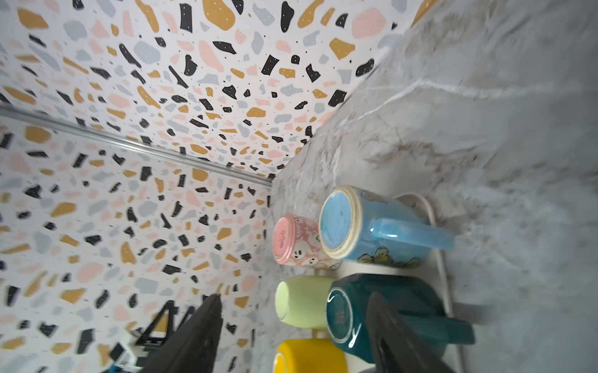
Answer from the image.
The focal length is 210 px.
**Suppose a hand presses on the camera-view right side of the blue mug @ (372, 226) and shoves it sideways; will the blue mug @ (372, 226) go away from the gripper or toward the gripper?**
toward the gripper

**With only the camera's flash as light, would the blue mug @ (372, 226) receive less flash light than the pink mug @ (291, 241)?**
no

